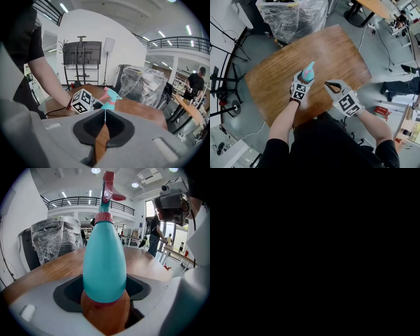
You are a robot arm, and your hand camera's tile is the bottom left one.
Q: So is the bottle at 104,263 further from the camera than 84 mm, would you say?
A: no
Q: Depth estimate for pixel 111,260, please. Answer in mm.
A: 62
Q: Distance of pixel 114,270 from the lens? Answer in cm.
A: 6.1
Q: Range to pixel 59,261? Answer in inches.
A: 7.4
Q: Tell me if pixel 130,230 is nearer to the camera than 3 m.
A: no
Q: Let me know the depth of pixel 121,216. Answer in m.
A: 3.361
